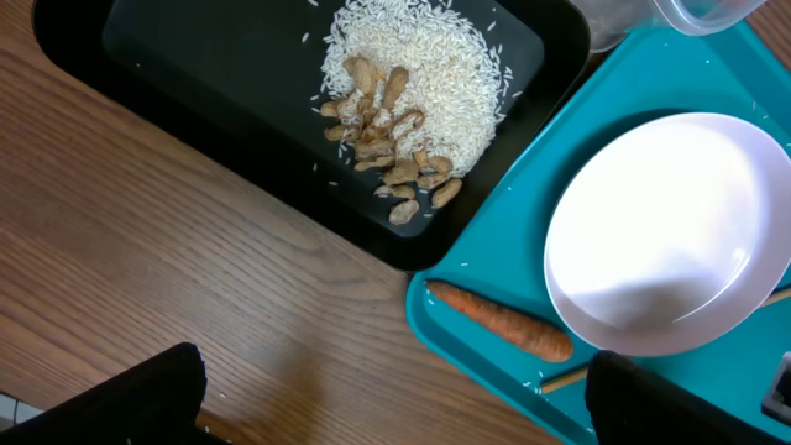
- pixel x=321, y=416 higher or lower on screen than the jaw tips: lower
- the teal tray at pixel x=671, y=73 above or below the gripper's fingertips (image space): above
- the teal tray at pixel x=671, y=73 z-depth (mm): 273
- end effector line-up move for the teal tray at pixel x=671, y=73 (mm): right by 188, up by 45
